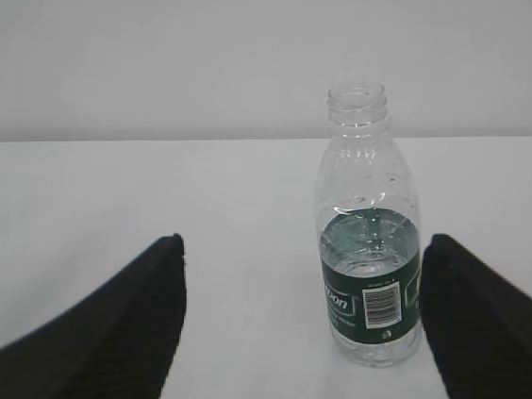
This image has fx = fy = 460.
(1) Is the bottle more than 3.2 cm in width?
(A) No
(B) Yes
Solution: (B)
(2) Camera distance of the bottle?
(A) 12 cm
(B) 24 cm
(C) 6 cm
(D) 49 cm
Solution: (B)
